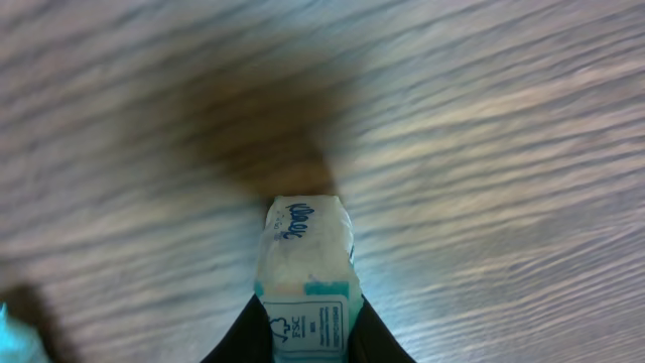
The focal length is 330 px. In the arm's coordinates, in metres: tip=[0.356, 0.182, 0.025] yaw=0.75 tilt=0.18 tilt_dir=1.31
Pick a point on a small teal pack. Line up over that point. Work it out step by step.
Small teal pack: at (307, 288)
Spot straight below the gripper: (318, 300)
Gap right in the picture ≈ -0.005 m
Gap up in the picture ≈ 0.018 m
Picture right, in the arm's axes = (cos(yaw), sin(yaw)) = (cos(0.75), sin(0.75)) = (0.732, 0.682)
Picture up, in the arm's axes = (-sin(yaw), cos(yaw)) = (-0.682, 0.732)
Move = gap right * picture right + gap up * picture up = -0.005 * (0.732, 0.682) + 0.018 * (-0.682, 0.732) = (-0.016, 0.010) m
Goal = tip + move = (0.356, 0.182) + (-0.016, 0.010) = (0.340, 0.192) m
Distance to move = sqrt((-0.016)^2 + 0.010^2) = 0.019 m
Lined up to begin with (within 0.02 m)? 0.019 < 0.02, so yes
